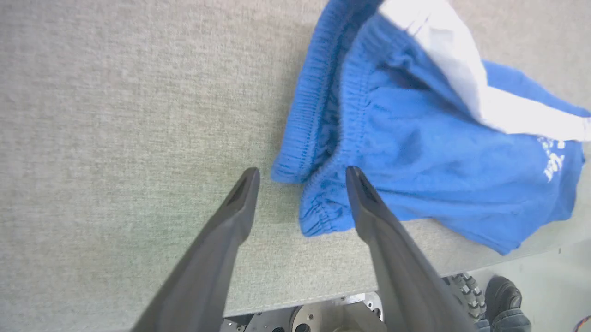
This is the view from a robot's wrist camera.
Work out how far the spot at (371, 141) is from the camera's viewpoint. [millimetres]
123
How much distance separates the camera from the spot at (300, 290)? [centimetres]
14.7
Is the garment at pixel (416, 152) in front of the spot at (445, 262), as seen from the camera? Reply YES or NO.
YES.
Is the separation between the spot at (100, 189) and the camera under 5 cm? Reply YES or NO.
NO.
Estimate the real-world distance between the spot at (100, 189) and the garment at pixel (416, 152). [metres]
0.164
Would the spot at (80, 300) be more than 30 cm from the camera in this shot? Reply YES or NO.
NO.
